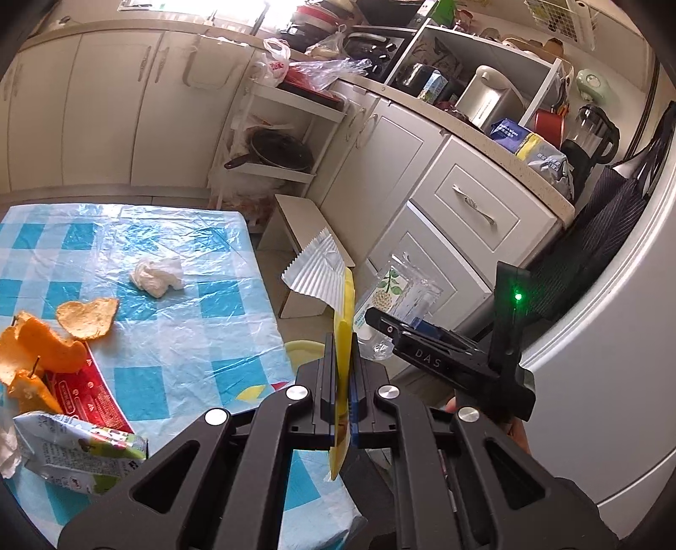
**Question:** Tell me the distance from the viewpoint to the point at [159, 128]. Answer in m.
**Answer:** Around 0.705m

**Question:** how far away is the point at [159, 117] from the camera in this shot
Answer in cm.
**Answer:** Around 66.9cm

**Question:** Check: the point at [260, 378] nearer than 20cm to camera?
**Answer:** No

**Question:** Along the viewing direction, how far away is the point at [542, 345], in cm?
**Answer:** Around 35.7cm

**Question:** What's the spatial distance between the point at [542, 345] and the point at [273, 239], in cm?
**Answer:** Around 95.3cm

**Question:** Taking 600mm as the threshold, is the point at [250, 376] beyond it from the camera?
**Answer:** No

